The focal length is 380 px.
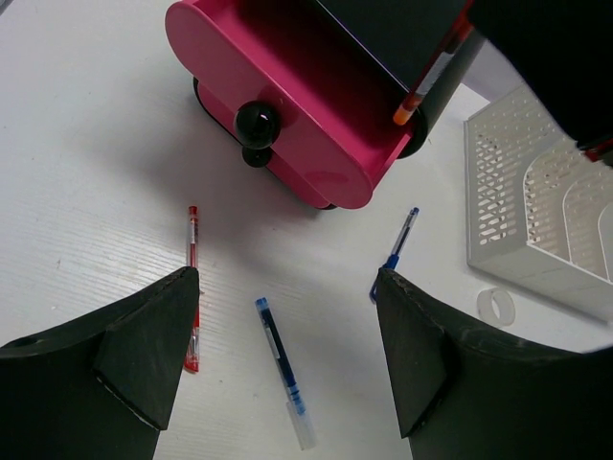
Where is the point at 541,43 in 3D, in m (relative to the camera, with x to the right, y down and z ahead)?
(0.108, -0.085, 0.166)

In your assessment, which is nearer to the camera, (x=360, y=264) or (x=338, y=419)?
(x=338, y=419)

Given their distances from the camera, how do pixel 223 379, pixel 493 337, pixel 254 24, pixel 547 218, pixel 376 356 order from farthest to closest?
pixel 547 218
pixel 376 356
pixel 223 379
pixel 254 24
pixel 493 337

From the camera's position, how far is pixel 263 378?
34.4 cm

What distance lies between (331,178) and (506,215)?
1.095 ft

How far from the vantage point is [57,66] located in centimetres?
35.1

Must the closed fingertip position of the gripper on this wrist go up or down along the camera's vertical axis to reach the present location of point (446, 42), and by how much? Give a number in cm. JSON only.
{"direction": "up", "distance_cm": 11.4}

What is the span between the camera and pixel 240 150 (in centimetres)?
41.0

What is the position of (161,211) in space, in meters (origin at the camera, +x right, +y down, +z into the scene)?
(-0.129, -0.021, 0.350)

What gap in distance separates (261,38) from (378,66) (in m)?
0.10

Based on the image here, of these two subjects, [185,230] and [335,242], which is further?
[335,242]

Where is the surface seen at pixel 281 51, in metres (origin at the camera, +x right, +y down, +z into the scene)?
(-0.014, -0.144, 0.296)

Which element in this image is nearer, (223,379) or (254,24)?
(254,24)

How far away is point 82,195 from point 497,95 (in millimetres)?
682

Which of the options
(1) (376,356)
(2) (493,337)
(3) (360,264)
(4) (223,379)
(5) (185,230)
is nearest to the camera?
(2) (493,337)

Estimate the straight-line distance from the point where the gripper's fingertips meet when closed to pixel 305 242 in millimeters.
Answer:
261

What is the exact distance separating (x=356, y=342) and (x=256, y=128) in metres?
0.26

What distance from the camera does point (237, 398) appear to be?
32.8 cm

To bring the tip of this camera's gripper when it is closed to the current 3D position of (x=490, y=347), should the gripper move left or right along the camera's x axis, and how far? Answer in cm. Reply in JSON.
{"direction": "right", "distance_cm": 4.2}

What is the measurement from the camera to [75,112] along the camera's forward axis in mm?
344

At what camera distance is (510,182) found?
499mm

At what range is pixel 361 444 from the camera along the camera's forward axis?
1.199 ft

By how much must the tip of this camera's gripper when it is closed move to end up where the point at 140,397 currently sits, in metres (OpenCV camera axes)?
(-0.036, 0.026, -0.052)

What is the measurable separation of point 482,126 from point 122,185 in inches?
20.71

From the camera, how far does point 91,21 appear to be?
38.1 centimetres

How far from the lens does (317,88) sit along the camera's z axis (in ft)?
0.99

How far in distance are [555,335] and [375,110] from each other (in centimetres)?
47.0
